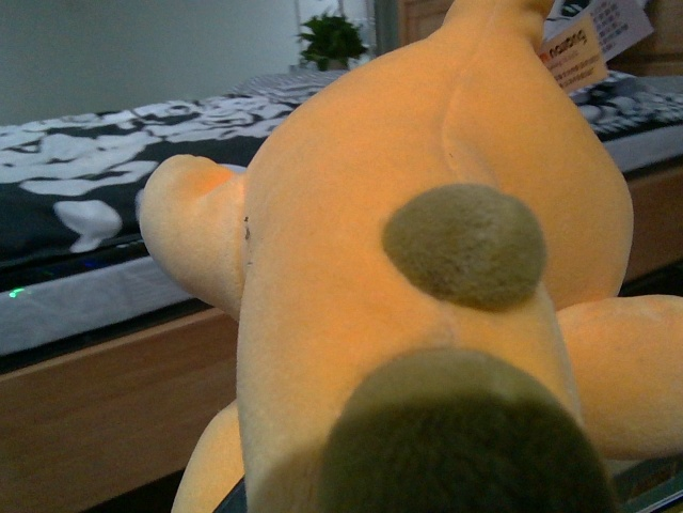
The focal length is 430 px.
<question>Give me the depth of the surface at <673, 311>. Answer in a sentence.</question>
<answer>The depth of the surface at <673, 311> is 0.098 m.</answer>
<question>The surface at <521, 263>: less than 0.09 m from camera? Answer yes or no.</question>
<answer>Yes.</answer>
